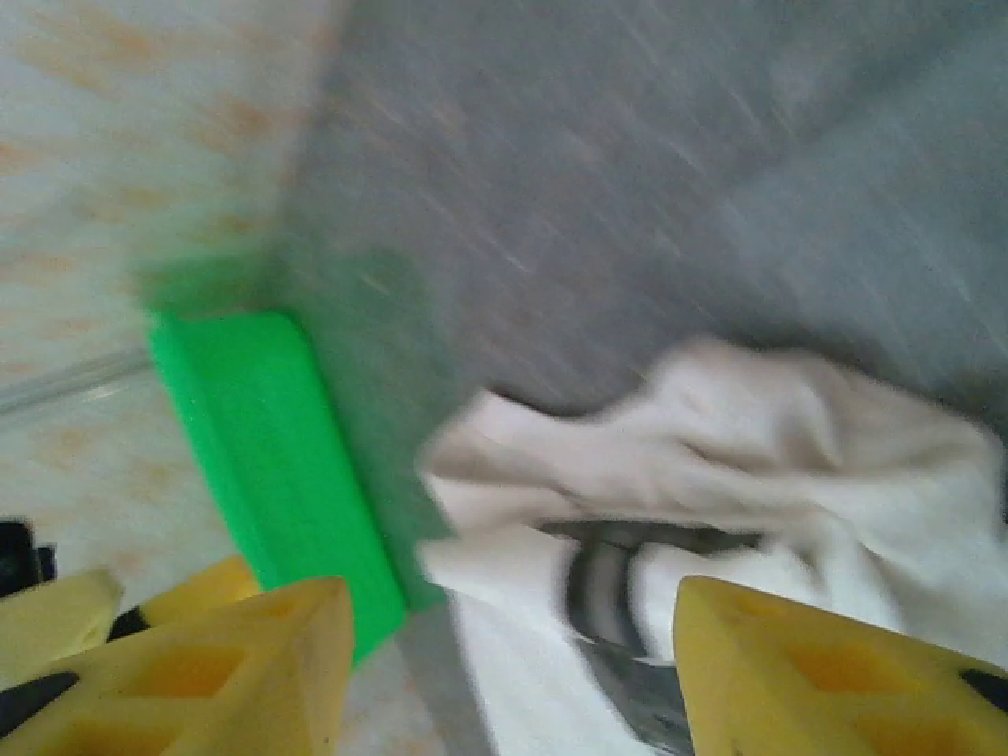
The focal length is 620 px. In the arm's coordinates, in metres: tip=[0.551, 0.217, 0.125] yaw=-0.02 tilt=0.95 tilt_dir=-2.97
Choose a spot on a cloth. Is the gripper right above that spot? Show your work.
Cloth: pixel (848, 495)
Spot straight below the gripper: (867, 374)
Gap right in the image ≈ 0.011 m, ignoring height (the point only appears left of the landing spot because of the viewpoint)
Gap up in the image ≈ -0.021 m
Image right, in the arm's axes = (cos(yaw), sin(yaw)) = (cos(-0.02), sin(-0.02)) = (1.000, -0.020)
Image up, in the arm's axes = (-sin(yaw), cos(yaw)) = (0.020, 1.000)
Move = gap right * image right + gap up * image up = 0.011 * (1.000, -0.020) + (-0.021) * (0.020, 1.000) = (0.011, -0.021) m
Target = tip + move = (0.551, 0.217) + (0.011, -0.021) = (0.562, 0.196) m
Distance to move = sqrt(0.011^2 + (-0.021)^2) = 0.024 m
Lined up (within 0.02 m)? 0.024 >= 0.02, so no
